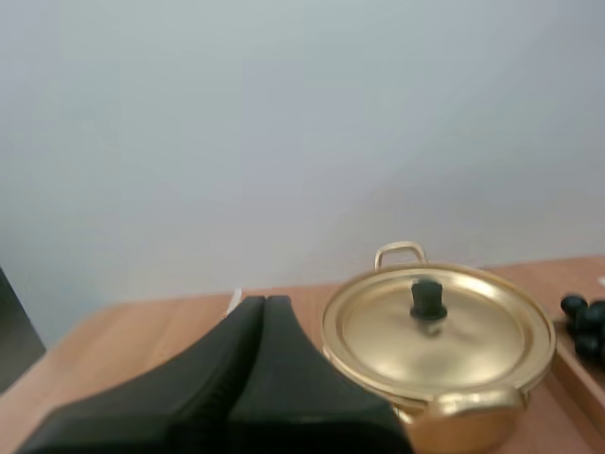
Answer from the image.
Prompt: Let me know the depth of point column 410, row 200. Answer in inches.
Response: 18 in

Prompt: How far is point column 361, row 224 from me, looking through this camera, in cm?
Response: 48 cm

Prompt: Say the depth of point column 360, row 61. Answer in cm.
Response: 41 cm

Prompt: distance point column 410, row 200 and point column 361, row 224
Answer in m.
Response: 0.07 m

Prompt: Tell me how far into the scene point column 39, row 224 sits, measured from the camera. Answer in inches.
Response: 20 in

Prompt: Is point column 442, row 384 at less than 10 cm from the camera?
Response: no

